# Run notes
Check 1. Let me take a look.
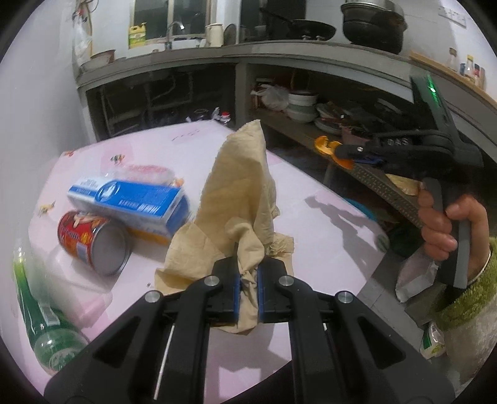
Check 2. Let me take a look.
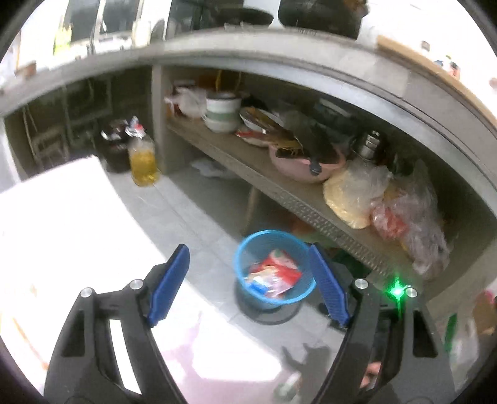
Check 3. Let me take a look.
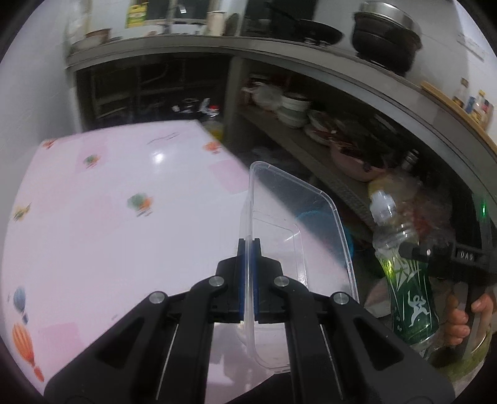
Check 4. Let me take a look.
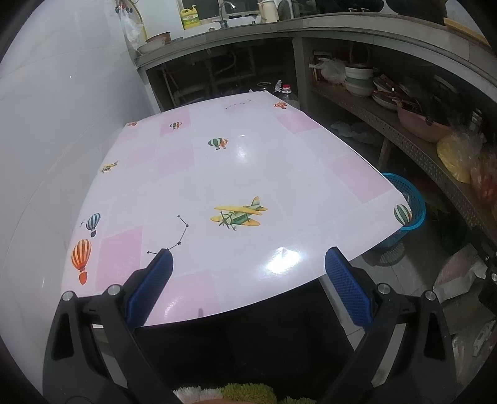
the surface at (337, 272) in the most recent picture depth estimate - 9 cm
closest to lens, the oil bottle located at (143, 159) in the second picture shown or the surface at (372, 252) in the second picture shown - the surface at (372, 252) in the second picture shown
